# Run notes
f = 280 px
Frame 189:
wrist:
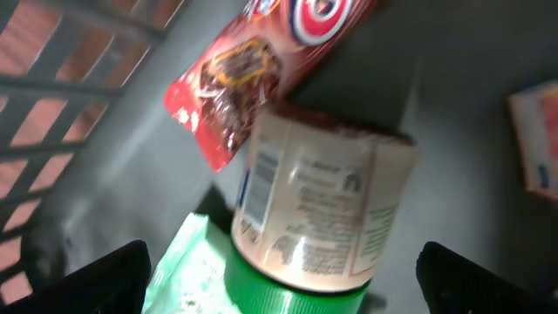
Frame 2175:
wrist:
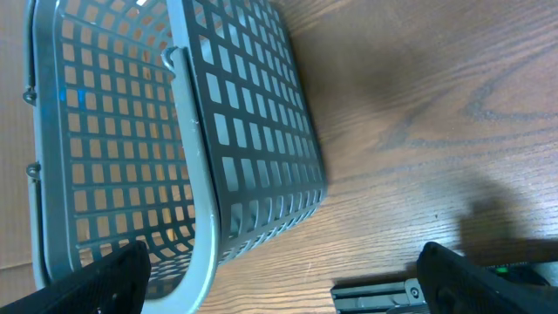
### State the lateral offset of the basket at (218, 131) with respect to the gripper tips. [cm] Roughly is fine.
left 4 centimetres

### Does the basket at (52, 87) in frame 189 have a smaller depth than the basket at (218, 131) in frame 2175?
yep

